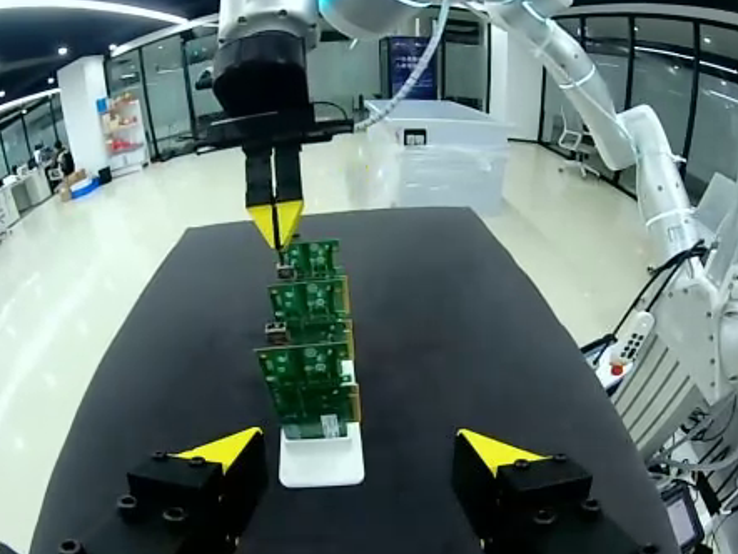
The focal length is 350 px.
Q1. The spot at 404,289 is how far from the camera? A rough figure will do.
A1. 55 cm

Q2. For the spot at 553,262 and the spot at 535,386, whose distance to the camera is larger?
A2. the spot at 553,262

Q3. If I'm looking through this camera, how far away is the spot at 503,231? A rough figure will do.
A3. 252 cm

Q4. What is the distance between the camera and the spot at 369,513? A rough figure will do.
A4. 26 cm

